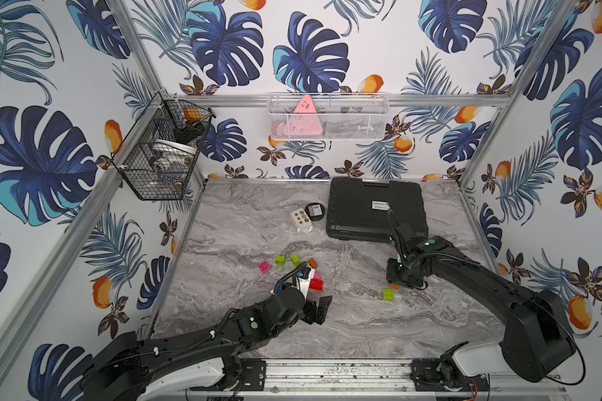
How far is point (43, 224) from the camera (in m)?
0.544
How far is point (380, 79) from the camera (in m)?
0.913
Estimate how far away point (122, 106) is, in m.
0.793
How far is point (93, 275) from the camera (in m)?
0.671
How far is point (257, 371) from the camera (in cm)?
76.3
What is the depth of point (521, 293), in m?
0.467
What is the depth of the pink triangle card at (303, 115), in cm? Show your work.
Endpoints: (303, 96), (303, 134)
Actual span ≈ 12.4 cm
Apparent span = 134 - 96 = 38 px
Focal length ≈ 270 px
Depth = focal length × actual span / apparent span = 270 × 12.4 / 38 = 88.1 cm
